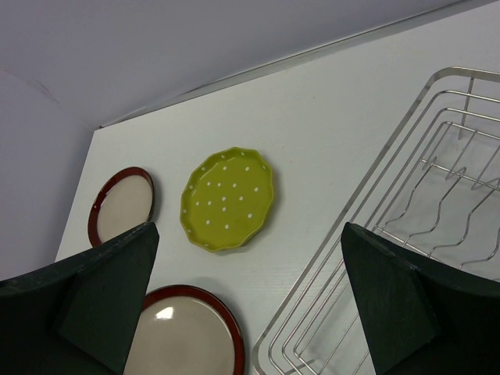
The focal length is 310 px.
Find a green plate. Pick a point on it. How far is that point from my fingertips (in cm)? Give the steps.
Where the fingertips would meet: at (247, 229), depth ≈ 14.9 cm
Green plate: at (228, 194), depth ≈ 55.8 cm
Ahead = object depth - fingertip depth = 55.8 - 14.9 = 40.9 cm
Right of the fingertips ≈ -3.4 cm
Down from the fingertips ≈ -0.5 cm
Distance = √(ahead² + right² + down²) = √(40.9² + (-3.4)² + (-0.5)²) = 41.0 cm
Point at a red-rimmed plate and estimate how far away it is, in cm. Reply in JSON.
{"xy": [123, 203], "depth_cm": 69.5}
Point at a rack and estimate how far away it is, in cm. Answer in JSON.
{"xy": [426, 195], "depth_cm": 40.6}
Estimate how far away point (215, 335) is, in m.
0.458
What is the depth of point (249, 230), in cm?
50.8
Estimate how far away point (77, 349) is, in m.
0.083
